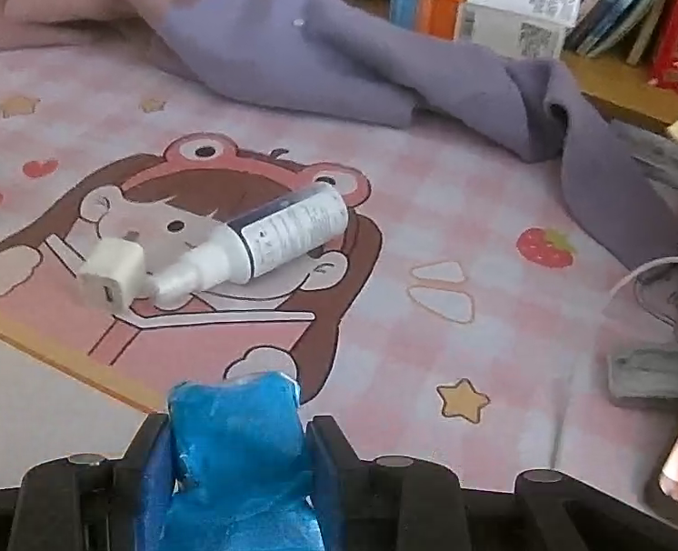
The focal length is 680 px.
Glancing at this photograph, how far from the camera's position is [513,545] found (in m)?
0.088

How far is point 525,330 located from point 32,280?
0.879 feet

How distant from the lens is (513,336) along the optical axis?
0.349 meters

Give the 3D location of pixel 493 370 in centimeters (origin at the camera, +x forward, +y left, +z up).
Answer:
(32.9, -7.7, -4.7)

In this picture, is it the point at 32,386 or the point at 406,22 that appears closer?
the point at 32,386

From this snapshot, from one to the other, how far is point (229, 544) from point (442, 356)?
0.739ft

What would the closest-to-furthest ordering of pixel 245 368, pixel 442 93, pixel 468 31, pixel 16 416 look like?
pixel 16 416
pixel 245 368
pixel 442 93
pixel 468 31

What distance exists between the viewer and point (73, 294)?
339 millimetres

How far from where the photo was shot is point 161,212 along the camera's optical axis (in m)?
0.397

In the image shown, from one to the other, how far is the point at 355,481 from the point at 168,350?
9.19 inches

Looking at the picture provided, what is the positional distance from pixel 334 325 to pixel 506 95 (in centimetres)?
22.9

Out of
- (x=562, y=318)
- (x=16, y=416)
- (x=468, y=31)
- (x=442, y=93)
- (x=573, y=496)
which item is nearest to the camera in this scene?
(x=573, y=496)

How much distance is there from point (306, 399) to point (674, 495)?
17.8 cm

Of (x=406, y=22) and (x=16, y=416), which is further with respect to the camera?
(x=406, y=22)

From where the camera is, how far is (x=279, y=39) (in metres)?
0.473

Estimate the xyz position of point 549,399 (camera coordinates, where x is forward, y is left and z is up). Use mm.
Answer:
(319, -104, -60)

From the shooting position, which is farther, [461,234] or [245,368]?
[461,234]

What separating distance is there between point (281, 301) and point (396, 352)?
2.59 inches

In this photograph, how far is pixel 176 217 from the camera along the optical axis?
1.292 ft

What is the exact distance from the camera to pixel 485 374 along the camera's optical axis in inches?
12.90

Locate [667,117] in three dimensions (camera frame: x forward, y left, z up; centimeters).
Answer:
(48.3, -26.4, 12.2)

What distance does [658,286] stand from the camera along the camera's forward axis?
38.9 centimetres

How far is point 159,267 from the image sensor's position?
36.1cm
